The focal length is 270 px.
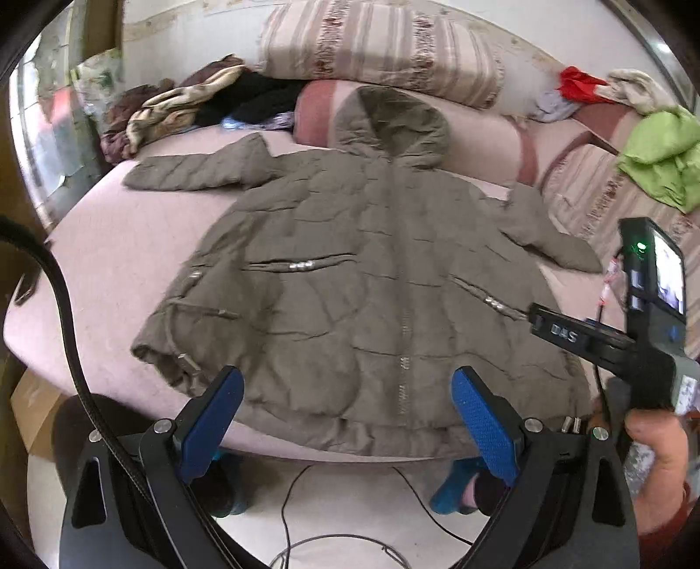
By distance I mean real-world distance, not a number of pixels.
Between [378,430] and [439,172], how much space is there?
0.605 metres

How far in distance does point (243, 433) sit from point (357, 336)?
0.485 ft

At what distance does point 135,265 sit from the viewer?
0.307 meters

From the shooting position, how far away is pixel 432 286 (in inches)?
12.45

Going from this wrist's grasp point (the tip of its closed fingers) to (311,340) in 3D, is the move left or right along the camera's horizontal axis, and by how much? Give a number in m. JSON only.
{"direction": "left", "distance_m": 0.035}

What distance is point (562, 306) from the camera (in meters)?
0.390

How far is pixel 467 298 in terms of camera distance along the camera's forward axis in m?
0.309

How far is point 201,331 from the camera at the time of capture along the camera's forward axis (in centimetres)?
21.3

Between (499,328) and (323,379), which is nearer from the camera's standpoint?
(323,379)

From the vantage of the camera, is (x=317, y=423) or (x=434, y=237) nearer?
(x=317, y=423)

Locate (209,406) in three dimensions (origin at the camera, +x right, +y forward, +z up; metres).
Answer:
(-0.047, 0.076, -0.039)

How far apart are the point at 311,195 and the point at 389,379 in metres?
0.333

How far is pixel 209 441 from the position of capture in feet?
0.232

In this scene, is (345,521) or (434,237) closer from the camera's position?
(434,237)

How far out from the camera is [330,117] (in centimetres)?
65.7

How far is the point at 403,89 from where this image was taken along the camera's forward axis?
653 millimetres

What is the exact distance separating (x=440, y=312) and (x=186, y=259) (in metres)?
0.341

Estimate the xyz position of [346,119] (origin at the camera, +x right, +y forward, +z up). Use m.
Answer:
(-0.006, 0.560, 0.422)

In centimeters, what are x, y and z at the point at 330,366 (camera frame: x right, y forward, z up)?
(-1.6, 23.2, -6.6)

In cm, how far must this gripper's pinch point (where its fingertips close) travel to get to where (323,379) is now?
10.4

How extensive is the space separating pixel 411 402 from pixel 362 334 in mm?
79

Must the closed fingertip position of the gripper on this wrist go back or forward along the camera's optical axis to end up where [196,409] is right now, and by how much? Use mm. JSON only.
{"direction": "back", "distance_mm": 58}

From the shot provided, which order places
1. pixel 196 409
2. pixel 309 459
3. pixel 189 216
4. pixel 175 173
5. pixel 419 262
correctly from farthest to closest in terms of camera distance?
1. pixel 175 173
2. pixel 189 216
3. pixel 419 262
4. pixel 309 459
5. pixel 196 409

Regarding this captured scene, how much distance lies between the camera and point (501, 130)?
2.215 feet

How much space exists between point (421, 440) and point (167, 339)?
24.8 cm

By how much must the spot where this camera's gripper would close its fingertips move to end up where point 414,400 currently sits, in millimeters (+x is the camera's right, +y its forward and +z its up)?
(59, 90, -62)

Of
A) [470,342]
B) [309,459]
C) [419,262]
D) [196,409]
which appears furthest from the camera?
[419,262]
